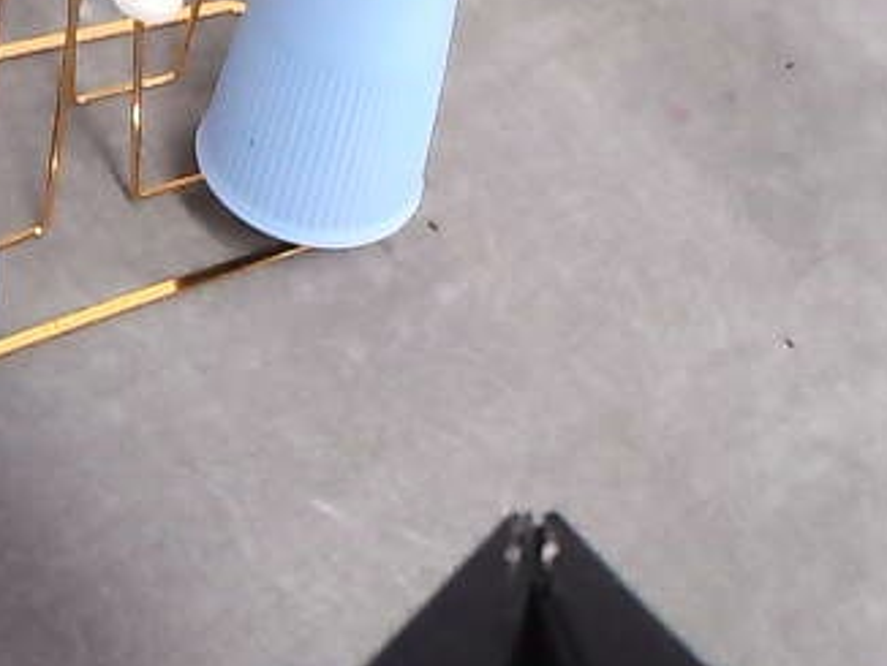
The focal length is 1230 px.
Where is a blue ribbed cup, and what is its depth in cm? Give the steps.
Pixel: (314, 134)
Edge pixels: (234, 32), (443, 84)
Apparent span = √((443 - 234)² + (84 - 32)²) = 215 px
Real span ≈ 7.0 cm
Distance = focal length · real span / apparent span = 1230 · 7.0 / 215 = 40.0 cm
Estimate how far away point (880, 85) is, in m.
0.67
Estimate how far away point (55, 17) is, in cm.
51.4
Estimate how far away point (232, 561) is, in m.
0.41
